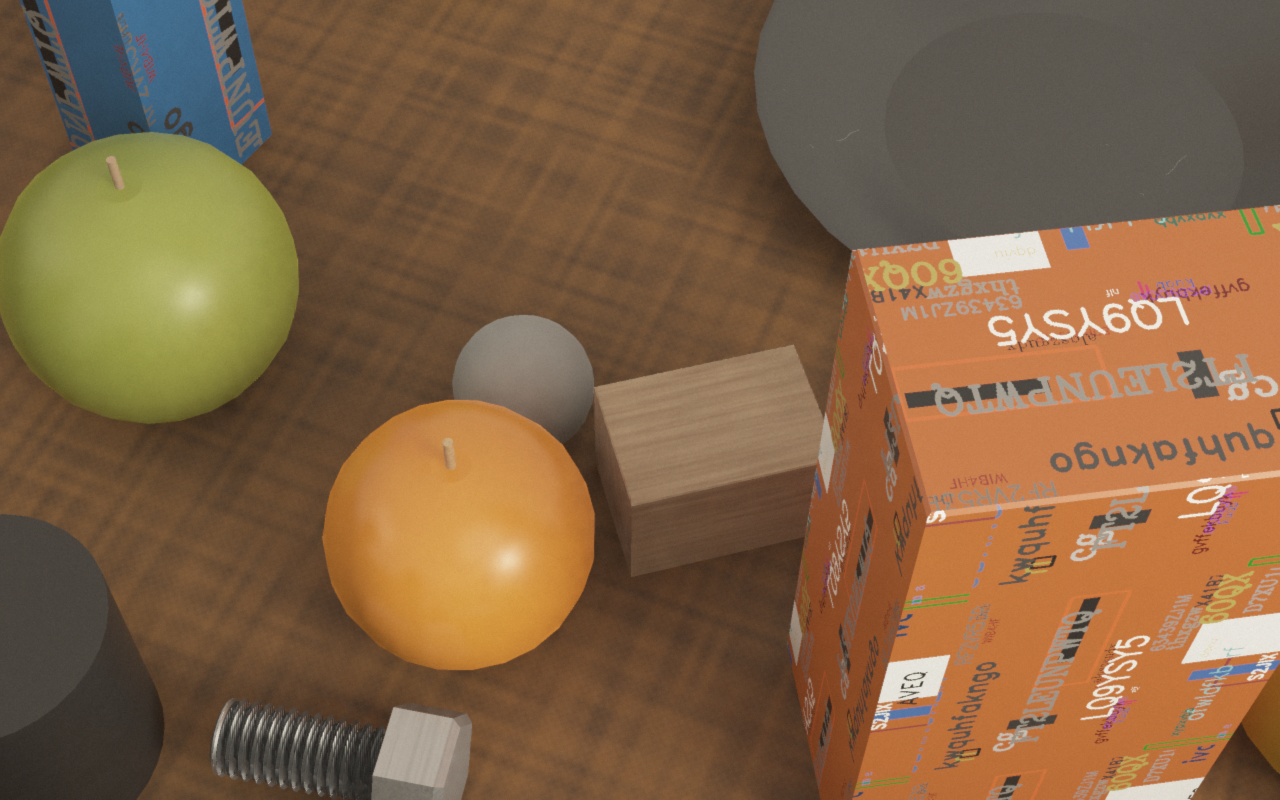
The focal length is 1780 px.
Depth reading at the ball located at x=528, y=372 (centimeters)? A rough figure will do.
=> Close to 48 centimeters.
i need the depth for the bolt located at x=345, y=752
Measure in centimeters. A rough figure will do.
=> About 43 centimeters from the camera.
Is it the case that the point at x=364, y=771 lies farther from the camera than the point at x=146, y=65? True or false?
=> False.
